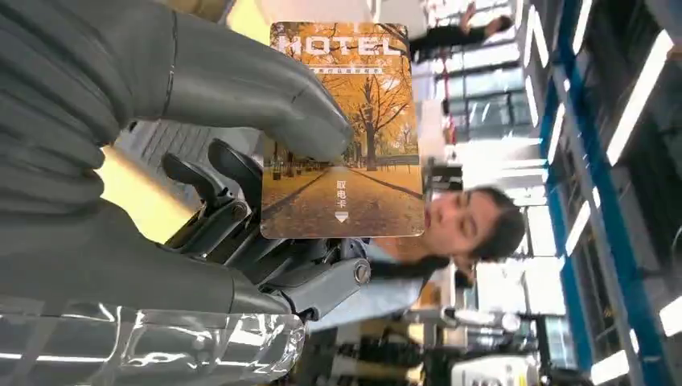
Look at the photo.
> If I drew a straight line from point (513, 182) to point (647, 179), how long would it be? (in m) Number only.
1.46
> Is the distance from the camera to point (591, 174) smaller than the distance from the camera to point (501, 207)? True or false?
False
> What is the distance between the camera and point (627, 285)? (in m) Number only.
2.99
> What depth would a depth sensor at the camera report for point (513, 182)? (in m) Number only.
4.28
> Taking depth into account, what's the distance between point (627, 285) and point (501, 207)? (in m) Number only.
3.26
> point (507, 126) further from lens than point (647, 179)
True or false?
True
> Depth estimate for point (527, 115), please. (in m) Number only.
4.21
